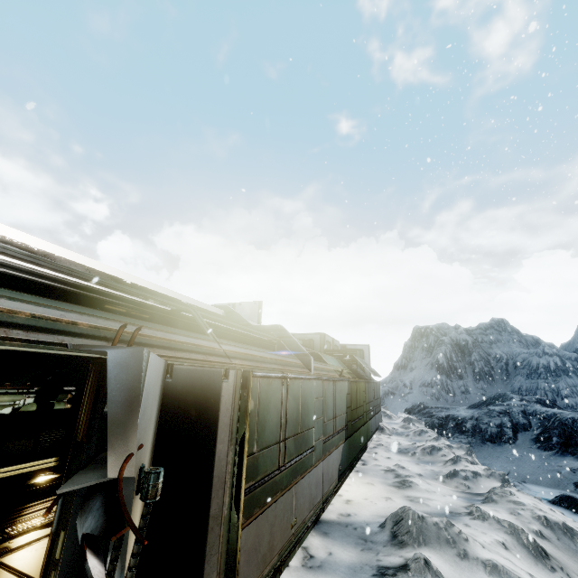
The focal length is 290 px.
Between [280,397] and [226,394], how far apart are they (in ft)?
4.53

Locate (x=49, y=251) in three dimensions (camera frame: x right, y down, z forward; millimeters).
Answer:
(-3802, -594, 4582)

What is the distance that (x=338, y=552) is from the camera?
4.99 m

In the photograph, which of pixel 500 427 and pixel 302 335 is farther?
pixel 500 427

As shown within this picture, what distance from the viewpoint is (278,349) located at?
7828 mm

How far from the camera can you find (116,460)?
4.89 ft

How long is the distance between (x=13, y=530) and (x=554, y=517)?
38.2ft

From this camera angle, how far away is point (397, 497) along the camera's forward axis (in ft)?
24.8

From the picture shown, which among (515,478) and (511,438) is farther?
(511,438)

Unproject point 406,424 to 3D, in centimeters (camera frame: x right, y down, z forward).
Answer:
(826, 947, 2027)

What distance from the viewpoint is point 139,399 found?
4.63 feet

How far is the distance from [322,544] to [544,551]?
4125 mm

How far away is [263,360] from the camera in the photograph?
5270 mm

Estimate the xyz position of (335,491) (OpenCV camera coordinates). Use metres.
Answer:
(1.19, 5.19, 7.40)

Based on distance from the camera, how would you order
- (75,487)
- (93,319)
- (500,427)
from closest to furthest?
(75,487), (93,319), (500,427)

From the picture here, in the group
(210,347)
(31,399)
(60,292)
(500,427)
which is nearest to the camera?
(210,347)

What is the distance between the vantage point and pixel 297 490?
5.13 metres

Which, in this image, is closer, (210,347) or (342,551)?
(210,347)

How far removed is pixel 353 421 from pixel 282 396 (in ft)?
21.8

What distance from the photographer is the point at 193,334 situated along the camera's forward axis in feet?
13.0

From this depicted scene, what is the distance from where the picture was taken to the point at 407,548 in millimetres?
4879

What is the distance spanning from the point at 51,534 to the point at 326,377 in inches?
237

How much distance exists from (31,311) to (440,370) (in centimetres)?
3656
